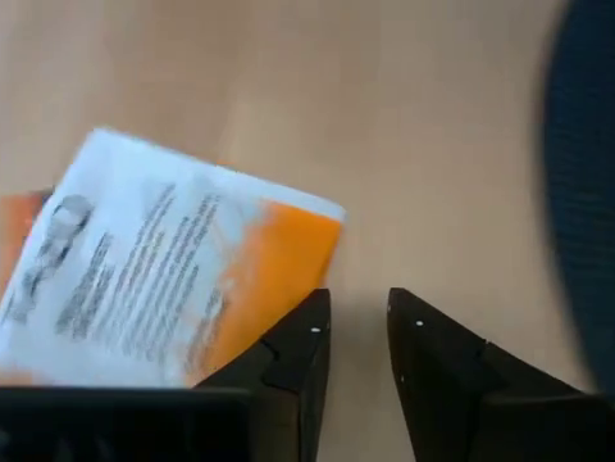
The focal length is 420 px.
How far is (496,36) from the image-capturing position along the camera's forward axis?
14.5 cm

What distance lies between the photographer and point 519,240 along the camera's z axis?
12.0cm

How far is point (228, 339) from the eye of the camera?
10.6 centimetres

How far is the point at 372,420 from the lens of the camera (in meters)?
0.105

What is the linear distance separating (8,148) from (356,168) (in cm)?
11.4

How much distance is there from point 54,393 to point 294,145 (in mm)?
107

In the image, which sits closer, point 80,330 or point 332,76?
point 80,330

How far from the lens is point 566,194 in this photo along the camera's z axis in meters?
0.123

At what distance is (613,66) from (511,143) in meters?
0.048

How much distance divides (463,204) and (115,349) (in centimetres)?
10.4

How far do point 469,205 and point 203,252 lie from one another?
0.079 m

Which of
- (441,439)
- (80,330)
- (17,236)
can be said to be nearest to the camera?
(441,439)

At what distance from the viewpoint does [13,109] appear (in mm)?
143

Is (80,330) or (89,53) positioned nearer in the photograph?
(80,330)

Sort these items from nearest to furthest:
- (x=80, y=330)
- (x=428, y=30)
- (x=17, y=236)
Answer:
(x=80, y=330) < (x=17, y=236) < (x=428, y=30)

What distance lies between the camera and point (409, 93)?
139mm

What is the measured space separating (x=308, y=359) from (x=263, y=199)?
6.2cm

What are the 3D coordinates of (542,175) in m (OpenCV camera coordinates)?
(0.073, -0.017, 0.126)

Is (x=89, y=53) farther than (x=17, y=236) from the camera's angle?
Yes

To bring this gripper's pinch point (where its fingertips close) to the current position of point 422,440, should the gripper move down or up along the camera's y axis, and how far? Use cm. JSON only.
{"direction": "down", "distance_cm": 2.2}

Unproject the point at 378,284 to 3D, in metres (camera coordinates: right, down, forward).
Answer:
(0.020, 0.015, 0.117)

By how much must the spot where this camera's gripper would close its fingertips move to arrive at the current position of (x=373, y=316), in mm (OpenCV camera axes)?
(4, 3, 5)

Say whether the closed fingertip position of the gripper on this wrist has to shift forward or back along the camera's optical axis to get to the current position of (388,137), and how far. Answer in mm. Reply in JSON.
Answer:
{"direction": "forward", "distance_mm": 24}

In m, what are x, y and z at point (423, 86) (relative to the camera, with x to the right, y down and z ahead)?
(0.039, -0.049, 0.139)

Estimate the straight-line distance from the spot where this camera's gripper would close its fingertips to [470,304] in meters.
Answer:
0.032

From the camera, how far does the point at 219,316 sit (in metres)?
0.108

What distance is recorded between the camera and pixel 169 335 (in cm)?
10.5
